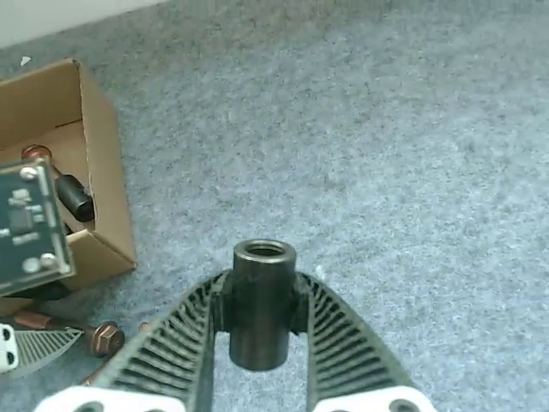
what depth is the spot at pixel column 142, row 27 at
36.6 centimeters

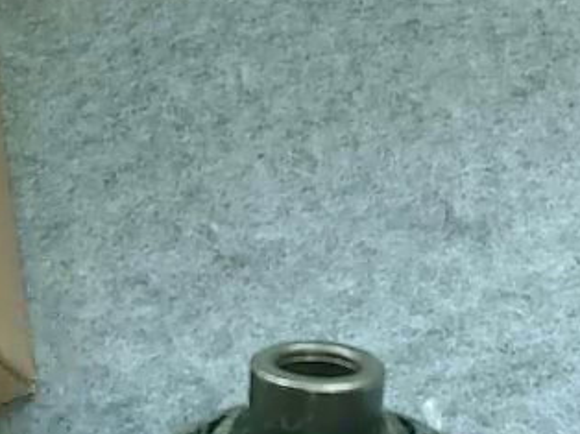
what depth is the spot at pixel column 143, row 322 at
26.0 centimeters

